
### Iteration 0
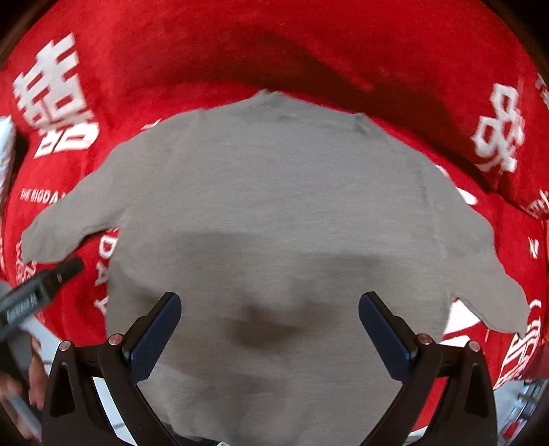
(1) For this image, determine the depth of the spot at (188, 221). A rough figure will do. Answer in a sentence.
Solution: Along the camera's viewing axis, the spot at (188, 221) is 8 in out.
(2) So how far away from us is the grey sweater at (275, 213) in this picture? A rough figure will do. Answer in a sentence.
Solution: The distance between the lens and the grey sweater at (275, 213) is 8 in.

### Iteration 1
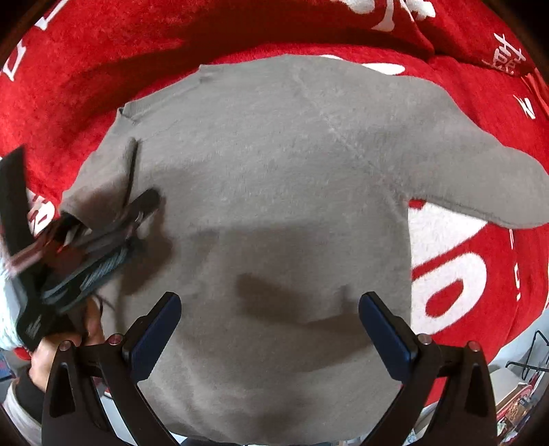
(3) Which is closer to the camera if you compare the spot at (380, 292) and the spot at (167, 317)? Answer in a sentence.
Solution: Between the spot at (380, 292) and the spot at (167, 317), the one that comes first in depth is the spot at (167, 317).
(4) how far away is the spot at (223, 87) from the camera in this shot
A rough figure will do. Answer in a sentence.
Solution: The picture puts the spot at (223, 87) at a depth of 7 in.
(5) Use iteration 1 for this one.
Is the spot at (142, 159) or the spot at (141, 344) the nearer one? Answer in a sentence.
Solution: Comparing the spot at (142, 159) with the spot at (141, 344), the nearer to the camera is the spot at (141, 344).
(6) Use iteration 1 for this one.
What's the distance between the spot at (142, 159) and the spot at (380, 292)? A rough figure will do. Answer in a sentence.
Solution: From the spot at (142, 159) to the spot at (380, 292) it is 10 in.

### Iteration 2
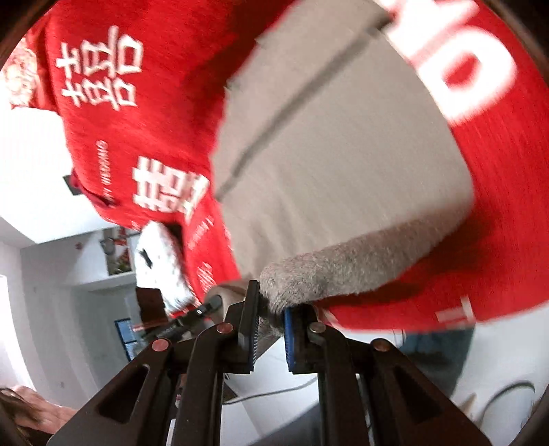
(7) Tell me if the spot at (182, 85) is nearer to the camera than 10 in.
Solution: No.
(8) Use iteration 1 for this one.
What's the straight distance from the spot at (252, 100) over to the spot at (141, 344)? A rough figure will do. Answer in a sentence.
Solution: Measured in 3D, the distance from the spot at (252, 100) to the spot at (141, 344) is 8 in.
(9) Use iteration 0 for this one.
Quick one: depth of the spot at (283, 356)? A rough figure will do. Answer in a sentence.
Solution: Measured from the camera, the spot at (283, 356) is 6 in away.
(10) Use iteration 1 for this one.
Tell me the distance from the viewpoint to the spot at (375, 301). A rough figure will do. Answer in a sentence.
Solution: In camera coordinates, the spot at (375, 301) has a depth of 4 in.
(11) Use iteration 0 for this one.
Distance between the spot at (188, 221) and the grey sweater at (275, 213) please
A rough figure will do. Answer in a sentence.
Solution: In the real scene, the spot at (188, 221) and the grey sweater at (275, 213) are separated by 3 in, point to point.
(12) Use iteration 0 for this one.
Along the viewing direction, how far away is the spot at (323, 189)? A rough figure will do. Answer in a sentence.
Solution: The camera sees the spot at (323, 189) at a depth of 8 in.
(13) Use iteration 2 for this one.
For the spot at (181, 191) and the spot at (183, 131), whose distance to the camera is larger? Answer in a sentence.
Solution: Between the spot at (181, 191) and the spot at (183, 131), the more distant from the lens is the spot at (181, 191).
